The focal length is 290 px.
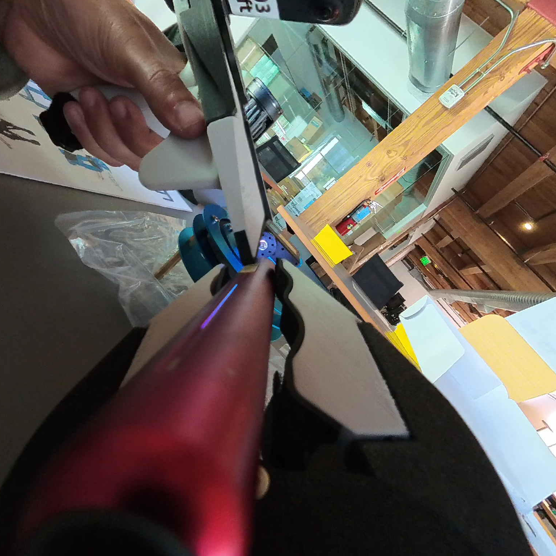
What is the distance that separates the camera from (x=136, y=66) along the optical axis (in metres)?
0.15

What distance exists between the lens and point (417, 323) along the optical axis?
0.70 m

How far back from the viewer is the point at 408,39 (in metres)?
3.06

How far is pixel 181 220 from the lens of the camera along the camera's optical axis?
0.36 meters

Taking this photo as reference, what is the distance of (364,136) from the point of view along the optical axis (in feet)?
14.94

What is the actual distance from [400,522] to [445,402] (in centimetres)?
3.4

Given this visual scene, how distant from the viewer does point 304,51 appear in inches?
182.21

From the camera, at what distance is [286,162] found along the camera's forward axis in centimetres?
271.5

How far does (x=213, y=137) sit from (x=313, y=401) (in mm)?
120

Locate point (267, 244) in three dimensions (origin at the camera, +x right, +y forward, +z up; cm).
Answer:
(-0.9, 22.1, 2.5)

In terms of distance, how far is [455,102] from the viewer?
2405 mm

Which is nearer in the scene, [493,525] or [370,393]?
[493,525]

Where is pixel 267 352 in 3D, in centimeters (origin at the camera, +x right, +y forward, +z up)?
(-0.3, 8.3, -2.2)

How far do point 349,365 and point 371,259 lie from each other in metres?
2.36

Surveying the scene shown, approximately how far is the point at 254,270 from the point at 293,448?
155mm

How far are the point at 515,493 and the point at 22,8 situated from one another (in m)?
0.87

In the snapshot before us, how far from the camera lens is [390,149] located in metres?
2.57

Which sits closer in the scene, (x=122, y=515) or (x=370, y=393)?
(x=122, y=515)

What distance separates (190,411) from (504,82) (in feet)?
10.54

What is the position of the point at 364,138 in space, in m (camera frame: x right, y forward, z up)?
(1.244, 4.551, 2.045)
